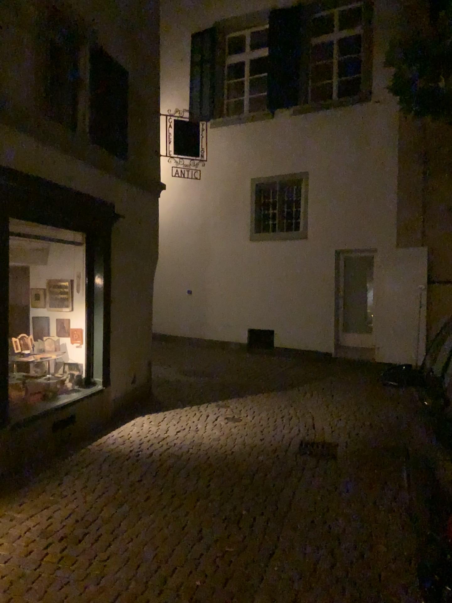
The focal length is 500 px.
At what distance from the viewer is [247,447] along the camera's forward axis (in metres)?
4.78

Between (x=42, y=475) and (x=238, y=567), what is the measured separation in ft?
6.15

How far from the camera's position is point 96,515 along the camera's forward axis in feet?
11.1

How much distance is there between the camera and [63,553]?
9.53 feet

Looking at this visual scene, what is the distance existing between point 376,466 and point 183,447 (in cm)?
174

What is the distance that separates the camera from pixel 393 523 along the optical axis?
3.40 meters

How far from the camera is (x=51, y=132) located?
14.7ft

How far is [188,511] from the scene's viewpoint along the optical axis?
3516 mm

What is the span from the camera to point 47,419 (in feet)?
14.9

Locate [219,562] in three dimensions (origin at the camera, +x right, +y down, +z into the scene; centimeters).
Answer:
(-4, 154, 289)

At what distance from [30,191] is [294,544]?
3.38 meters

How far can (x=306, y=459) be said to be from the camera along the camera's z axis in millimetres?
4602

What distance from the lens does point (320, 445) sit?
4.96 metres

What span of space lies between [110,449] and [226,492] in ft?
4.09

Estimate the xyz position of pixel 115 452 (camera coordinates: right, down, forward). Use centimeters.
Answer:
(-98, 141, 449)

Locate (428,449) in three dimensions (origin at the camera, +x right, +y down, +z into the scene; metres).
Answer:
(0.88, 0.67, 2.16)
